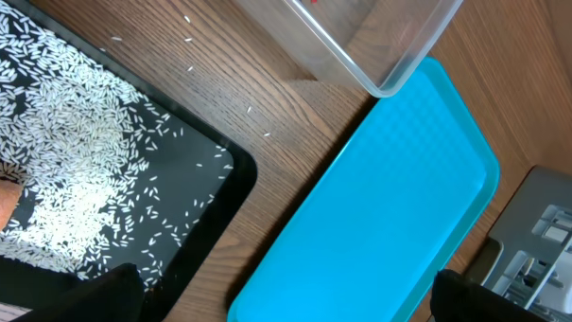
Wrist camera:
[request] How far left or right should I steer the arm to line up with the black tray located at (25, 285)?
[reply] Left: 20.2 cm.
[request] In gripper-forward terms, how far away is the black tray from the tips?
[reply] About 10.1 cm.
